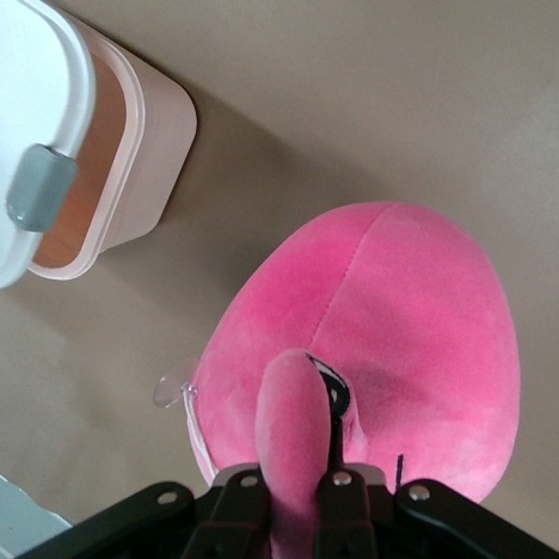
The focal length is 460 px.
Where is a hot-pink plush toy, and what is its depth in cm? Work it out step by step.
Position in the image: (380, 293)
Edges: (191, 425), (510, 321)
Apparent size = sqrt((510 - 191)^2 + (425 - 321)^2) = 336 px
Physical size ≈ 14.2 cm
Depth = focal length * physical size / apparent size = 460 * 14.2 / 336 = 19.4 cm
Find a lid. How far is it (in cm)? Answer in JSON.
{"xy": [22, 66], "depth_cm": 33.8}
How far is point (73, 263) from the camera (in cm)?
44.4
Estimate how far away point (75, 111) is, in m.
0.34
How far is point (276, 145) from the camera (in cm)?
51.3
